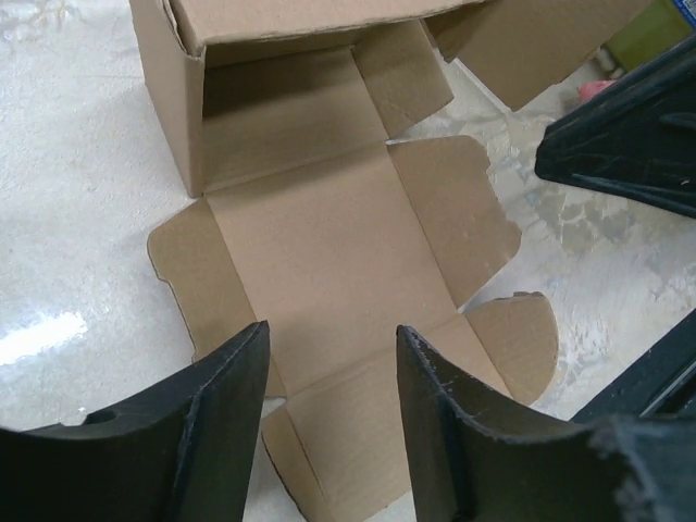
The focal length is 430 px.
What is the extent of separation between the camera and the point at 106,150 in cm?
18.2

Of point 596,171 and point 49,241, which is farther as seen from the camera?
point 49,241

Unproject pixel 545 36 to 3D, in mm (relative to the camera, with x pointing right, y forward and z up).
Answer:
(99, 217, 118)

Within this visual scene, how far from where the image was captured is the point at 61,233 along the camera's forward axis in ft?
0.560

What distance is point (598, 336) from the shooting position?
0.259 m

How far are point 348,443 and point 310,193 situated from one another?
4.73 inches

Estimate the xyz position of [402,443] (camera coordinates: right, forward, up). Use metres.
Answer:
(0.023, 0.203, -0.086)

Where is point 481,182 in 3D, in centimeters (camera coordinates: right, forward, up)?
(7.4, 24.9, 4.8)

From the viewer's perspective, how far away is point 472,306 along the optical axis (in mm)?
230

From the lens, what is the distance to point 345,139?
8.80 inches

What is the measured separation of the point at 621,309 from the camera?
27.0 cm

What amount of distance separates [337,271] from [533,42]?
160mm

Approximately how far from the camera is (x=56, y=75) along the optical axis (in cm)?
18.1

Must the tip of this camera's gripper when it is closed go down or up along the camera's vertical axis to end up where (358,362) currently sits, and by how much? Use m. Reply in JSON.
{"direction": "down", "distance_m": 0.022}

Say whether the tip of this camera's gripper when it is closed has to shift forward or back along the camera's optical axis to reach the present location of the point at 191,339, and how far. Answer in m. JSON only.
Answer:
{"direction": "forward", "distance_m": 0.030}

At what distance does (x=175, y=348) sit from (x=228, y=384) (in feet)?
0.303

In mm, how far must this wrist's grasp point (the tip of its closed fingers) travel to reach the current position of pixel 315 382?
55

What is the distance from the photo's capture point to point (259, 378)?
0.426ft

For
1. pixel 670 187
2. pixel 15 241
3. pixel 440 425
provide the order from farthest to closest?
pixel 15 241, pixel 670 187, pixel 440 425

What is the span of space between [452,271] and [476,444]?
0.178 metres

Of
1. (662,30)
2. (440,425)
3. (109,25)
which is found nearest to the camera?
(440,425)

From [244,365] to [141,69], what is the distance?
159mm

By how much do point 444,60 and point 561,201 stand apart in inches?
4.55

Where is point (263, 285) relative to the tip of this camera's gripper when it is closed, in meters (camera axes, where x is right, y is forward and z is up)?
(-0.034, 0.046, 0.015)

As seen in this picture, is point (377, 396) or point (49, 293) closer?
point (49, 293)

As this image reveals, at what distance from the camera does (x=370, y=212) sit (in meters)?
0.220

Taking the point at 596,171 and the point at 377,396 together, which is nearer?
the point at 596,171
